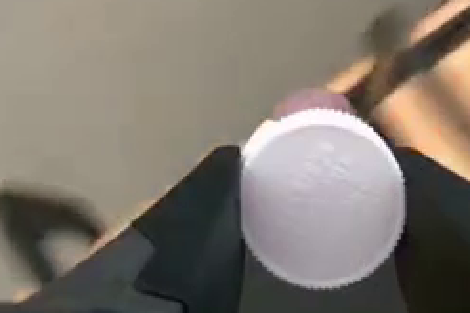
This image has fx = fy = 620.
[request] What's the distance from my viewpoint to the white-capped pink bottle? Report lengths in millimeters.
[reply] roughly 92 millimetres
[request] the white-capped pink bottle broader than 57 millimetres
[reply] no
